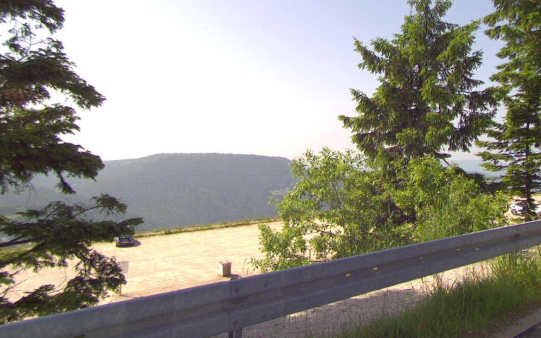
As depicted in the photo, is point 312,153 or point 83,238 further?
point 83,238

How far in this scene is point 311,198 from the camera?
8.87 meters

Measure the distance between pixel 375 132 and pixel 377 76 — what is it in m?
1.43

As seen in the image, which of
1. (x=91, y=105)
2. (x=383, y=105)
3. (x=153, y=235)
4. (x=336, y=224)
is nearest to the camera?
(x=91, y=105)

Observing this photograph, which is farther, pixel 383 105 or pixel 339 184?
pixel 383 105

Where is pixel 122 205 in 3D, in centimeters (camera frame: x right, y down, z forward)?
(-220, 52, 697)

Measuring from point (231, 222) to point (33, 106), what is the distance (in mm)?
46011

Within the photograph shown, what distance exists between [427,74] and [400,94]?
808mm

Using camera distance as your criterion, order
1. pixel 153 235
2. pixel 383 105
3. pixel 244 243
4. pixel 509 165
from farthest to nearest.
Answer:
pixel 153 235
pixel 244 243
pixel 509 165
pixel 383 105

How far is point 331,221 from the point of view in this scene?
7641mm

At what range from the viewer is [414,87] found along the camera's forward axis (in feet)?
40.3

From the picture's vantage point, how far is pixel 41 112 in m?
7.74

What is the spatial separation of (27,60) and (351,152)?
5024 millimetres

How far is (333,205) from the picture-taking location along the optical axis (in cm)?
871

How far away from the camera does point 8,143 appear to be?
189 inches

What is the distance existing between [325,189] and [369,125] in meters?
4.94

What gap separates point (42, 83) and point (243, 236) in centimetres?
4264

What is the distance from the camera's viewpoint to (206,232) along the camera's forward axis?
49.9 meters

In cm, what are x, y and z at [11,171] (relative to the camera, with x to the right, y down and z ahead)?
(-286, 2, 520)

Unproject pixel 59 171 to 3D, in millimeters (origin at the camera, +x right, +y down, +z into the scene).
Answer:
(-2428, 24, 5389)

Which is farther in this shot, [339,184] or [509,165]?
[509,165]

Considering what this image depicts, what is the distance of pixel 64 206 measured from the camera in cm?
724

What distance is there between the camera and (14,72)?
5651 mm
